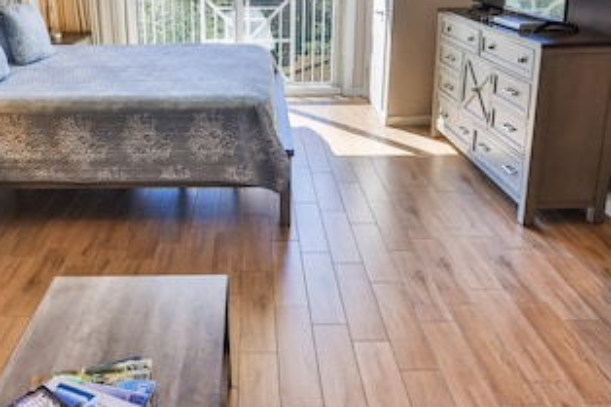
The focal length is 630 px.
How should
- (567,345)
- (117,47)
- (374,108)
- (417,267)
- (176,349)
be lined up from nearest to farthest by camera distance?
(176,349) → (567,345) → (417,267) → (117,47) → (374,108)

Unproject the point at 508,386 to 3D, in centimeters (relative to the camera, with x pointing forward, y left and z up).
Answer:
(234, -68, -61)

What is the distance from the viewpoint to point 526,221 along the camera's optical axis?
138 inches

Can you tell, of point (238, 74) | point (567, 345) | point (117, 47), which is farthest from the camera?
point (117, 47)

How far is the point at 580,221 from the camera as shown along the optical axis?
3606 mm

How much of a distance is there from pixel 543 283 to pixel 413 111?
8.21ft

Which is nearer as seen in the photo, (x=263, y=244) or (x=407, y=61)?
(x=263, y=244)

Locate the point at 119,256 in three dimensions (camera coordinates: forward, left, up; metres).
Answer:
(3.06, 0.91, -0.25)

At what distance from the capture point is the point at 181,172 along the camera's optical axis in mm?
3306

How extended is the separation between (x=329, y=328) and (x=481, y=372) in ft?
1.86

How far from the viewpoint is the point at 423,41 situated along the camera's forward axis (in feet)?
16.4

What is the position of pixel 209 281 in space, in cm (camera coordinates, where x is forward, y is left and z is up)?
(207, 32, -25)

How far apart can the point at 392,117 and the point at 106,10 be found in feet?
8.85

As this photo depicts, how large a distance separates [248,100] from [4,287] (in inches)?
57.3

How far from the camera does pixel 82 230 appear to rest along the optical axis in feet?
10.9

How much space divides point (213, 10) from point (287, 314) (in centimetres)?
400

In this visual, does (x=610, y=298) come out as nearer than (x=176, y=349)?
No

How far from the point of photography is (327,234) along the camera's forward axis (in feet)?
11.0

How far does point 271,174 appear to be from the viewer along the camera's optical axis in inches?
130

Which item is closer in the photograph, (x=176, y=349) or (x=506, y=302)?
(x=176, y=349)

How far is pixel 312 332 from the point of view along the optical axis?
101 inches

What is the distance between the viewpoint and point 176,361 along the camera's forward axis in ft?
5.49

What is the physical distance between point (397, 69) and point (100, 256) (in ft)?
9.70
